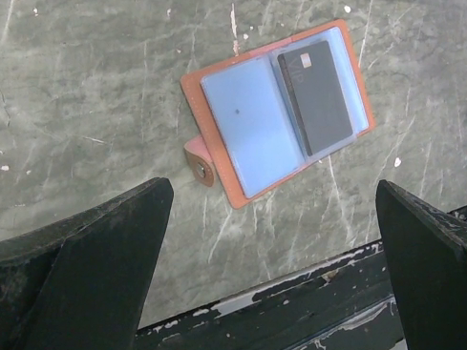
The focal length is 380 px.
| the dark grey credit card tip-to-tip length | 3.3in |
| the dark grey credit card z distance from camera | 12.1in |
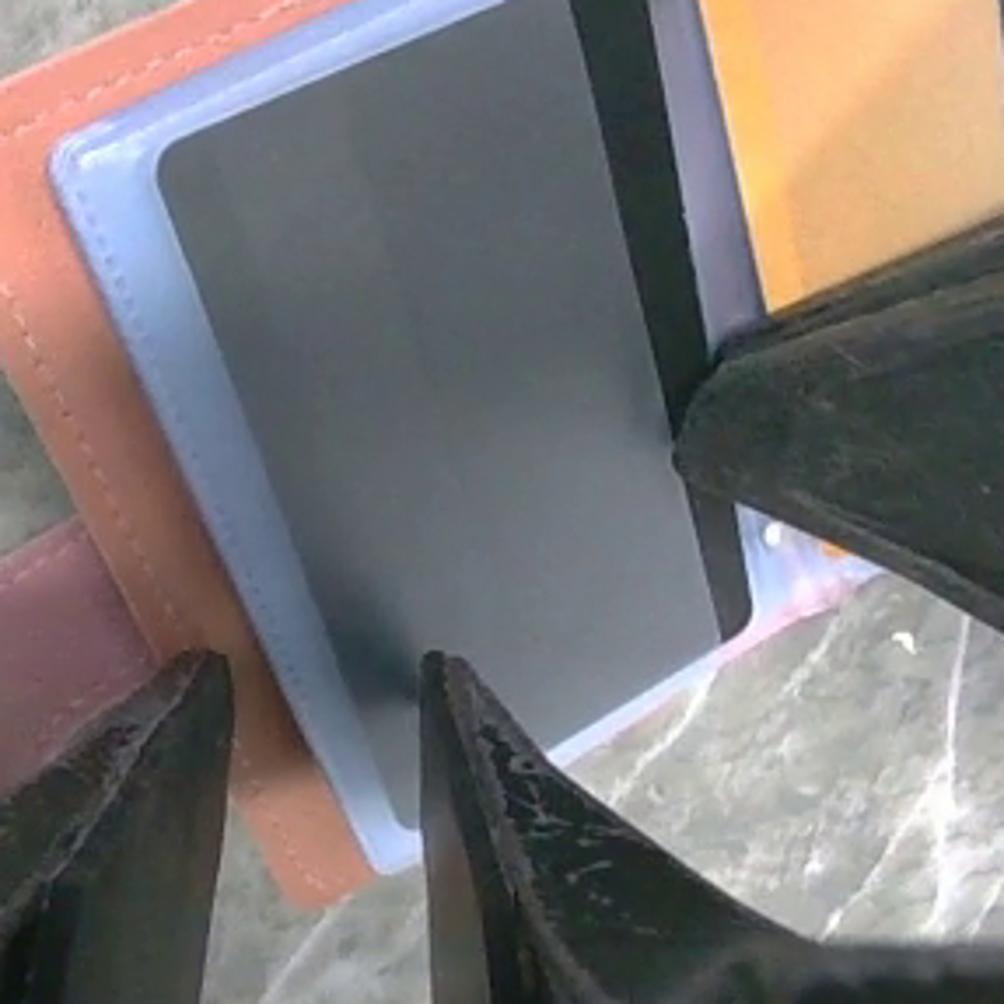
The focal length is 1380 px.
| the thin dark grey card z distance from camera | 5.6in |
